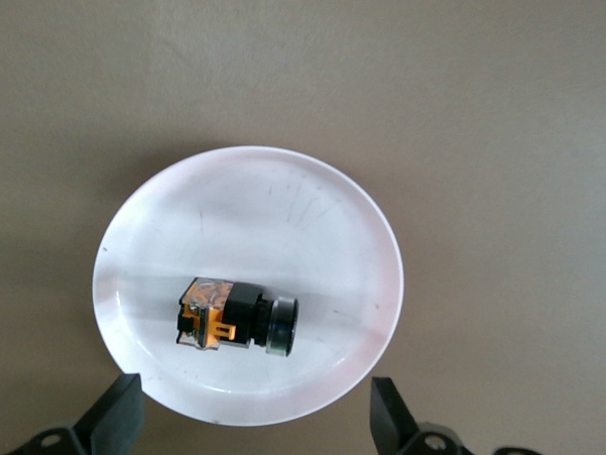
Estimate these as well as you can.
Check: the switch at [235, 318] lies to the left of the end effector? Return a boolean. True
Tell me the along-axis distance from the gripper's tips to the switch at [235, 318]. 5.6 centimeters
